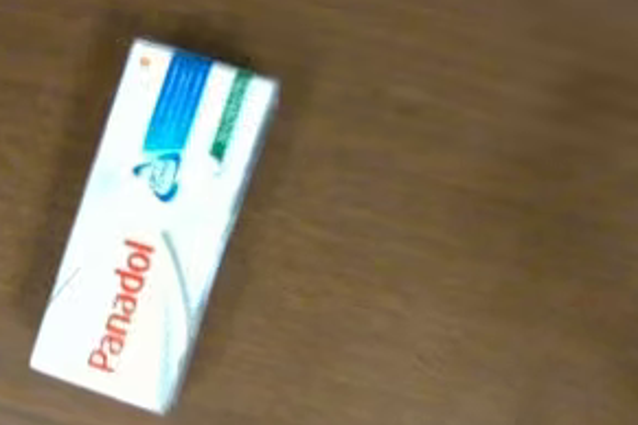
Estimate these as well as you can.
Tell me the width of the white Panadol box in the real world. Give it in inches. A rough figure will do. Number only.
2

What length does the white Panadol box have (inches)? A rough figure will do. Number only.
5

